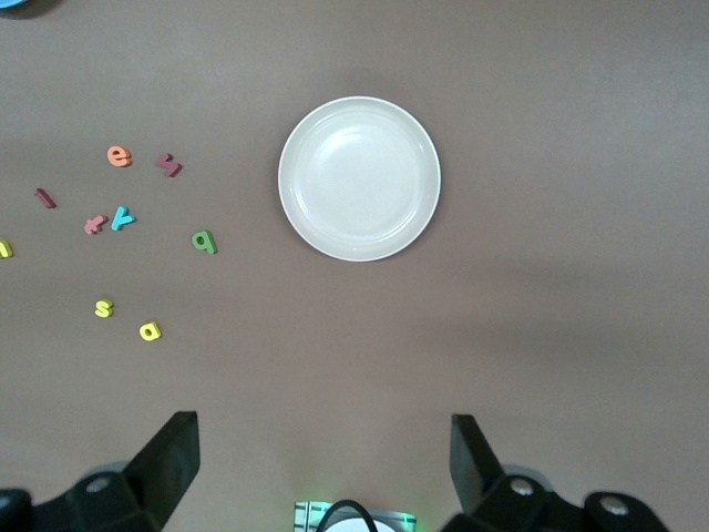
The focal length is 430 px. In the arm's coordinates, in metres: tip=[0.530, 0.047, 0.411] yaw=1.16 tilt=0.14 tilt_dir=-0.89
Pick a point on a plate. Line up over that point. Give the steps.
Plate: at (358, 169)
Where the gripper would land: (366, 237)
Gap right in the image ≈ -0.010 m
Gap up in the image ≈ 0.087 m
Image right, in the arm's axes = (cos(yaw), sin(yaw)) = (cos(1.16), sin(1.16)) = (0.399, 0.917)
Image up, in the arm's axes = (-sin(yaw), cos(yaw)) = (-0.917, 0.399)
Move = gap right × image right + gap up × image up = -0.010 × (0.399, 0.917) + 0.087 × (-0.917, 0.399) = (-0.084, 0.026) m
New position = tip + move = (0.530, 0.047) + (-0.084, 0.026) = (0.446, 0.073) m
Distance to move = √((-0.084)² + 0.026²) = 0.088 m
Already lined up (within 0.02 m)? 0.088 ≥ 0.02, so no
